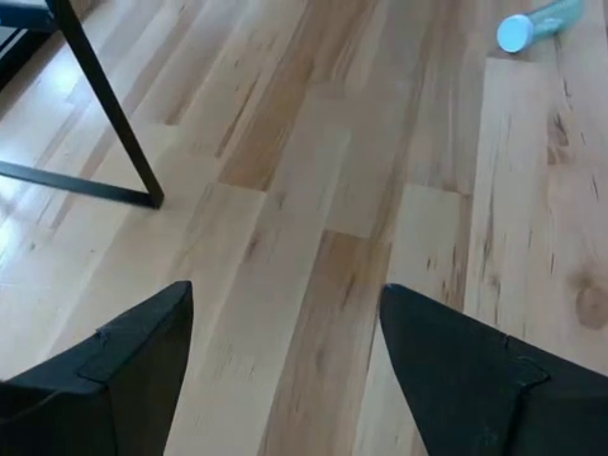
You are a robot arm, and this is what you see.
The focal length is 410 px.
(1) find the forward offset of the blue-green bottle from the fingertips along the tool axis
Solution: 25.2 cm ahead.
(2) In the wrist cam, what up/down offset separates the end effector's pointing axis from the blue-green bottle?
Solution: Moving 9.6 cm up aligns it.
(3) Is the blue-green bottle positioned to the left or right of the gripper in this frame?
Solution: That's right.
